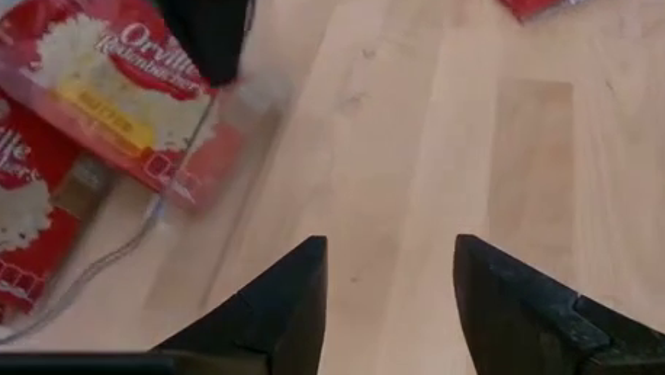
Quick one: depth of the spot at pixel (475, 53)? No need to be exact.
The camera is 34 cm from the spot at pixel (475, 53).
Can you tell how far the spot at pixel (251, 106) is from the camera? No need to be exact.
Somewhere near 35 cm.
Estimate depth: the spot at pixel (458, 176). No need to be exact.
That's 29 cm.
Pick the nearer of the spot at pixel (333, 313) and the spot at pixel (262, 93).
The spot at pixel (333, 313), I think.
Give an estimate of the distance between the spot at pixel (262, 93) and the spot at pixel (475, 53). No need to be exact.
I get 16 cm.
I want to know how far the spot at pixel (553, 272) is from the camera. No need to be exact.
Maybe 24 cm.
